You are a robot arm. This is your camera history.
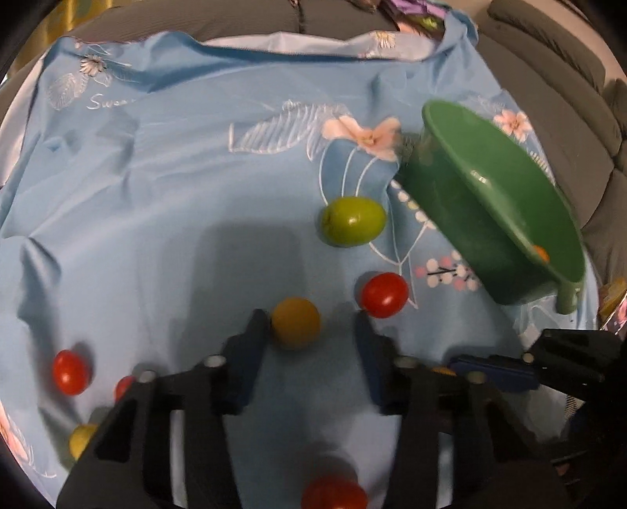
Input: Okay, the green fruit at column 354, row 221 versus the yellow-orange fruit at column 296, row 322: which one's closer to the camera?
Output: The yellow-orange fruit.
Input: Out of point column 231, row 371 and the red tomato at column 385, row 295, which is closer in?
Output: Point column 231, row 371.
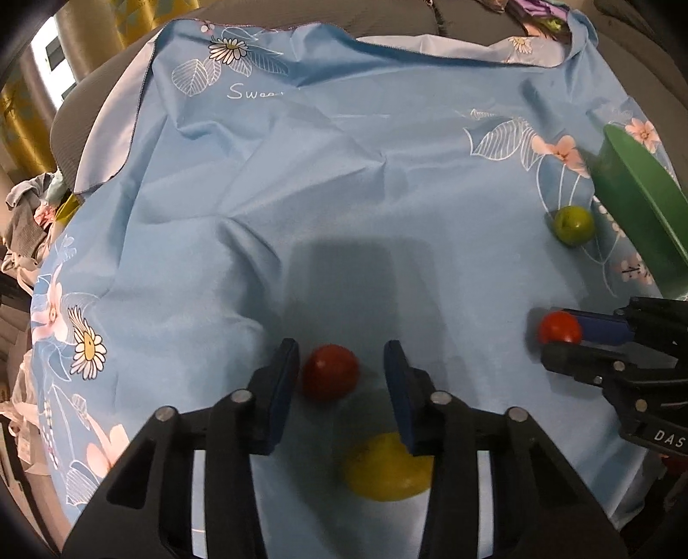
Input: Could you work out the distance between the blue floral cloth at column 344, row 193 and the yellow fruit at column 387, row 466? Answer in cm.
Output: ~15.4 centimetres.
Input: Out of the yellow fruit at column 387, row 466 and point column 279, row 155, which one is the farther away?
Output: Point column 279, row 155.
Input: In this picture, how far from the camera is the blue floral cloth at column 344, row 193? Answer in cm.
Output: ~16.5 centimetres.
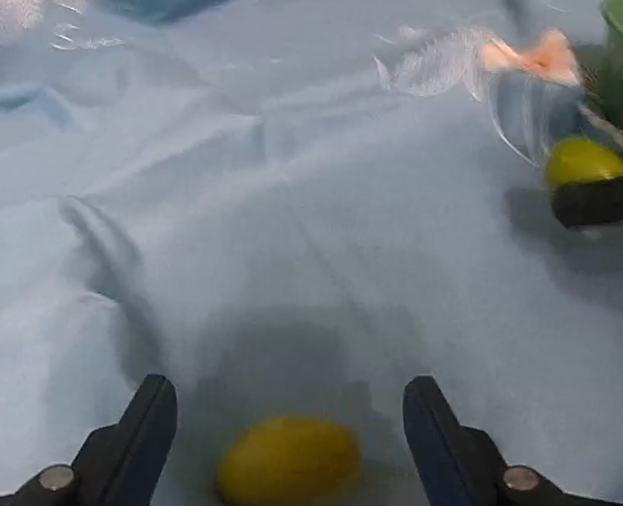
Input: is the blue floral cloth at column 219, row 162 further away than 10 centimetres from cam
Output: Yes.
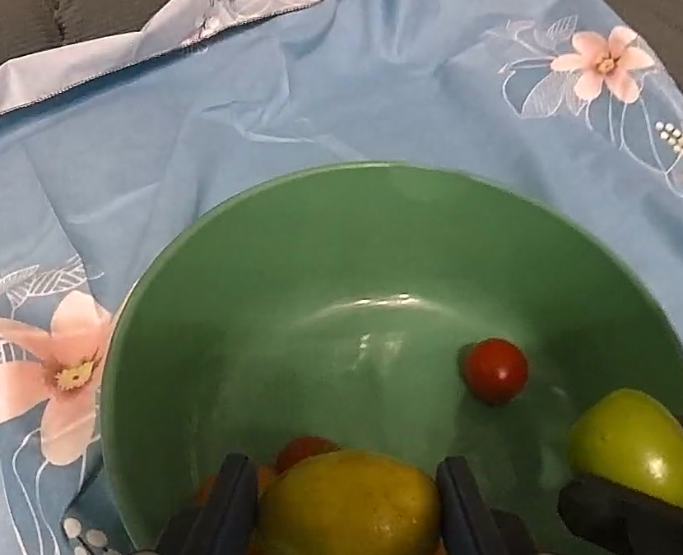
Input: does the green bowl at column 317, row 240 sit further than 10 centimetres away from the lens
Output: Yes.
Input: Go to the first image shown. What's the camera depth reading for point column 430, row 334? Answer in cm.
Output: ~12.9 centimetres.
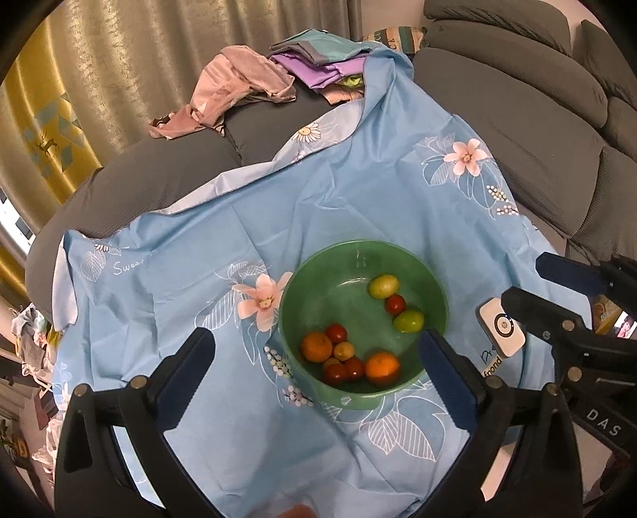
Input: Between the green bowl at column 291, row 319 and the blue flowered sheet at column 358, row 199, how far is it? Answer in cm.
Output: ~30.1 centimetres.
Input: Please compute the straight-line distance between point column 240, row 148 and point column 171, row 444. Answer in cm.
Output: ~62.3 centimetres.
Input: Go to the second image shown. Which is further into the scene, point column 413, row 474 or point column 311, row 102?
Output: Point column 311, row 102.
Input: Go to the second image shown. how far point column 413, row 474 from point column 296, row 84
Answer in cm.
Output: ~45.2 centimetres.
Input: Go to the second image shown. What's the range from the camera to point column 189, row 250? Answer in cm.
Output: ~13.8 centimetres.
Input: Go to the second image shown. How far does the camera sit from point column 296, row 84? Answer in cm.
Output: ~31.4 centimetres.
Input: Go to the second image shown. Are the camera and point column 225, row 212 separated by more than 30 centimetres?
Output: No.
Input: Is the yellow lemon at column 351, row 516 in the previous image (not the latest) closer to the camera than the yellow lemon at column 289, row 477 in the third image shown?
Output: Yes.
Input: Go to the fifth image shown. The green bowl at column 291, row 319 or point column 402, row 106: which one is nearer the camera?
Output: The green bowl at column 291, row 319.
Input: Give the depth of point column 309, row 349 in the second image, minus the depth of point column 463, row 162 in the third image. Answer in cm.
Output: -11.9 centimetres.
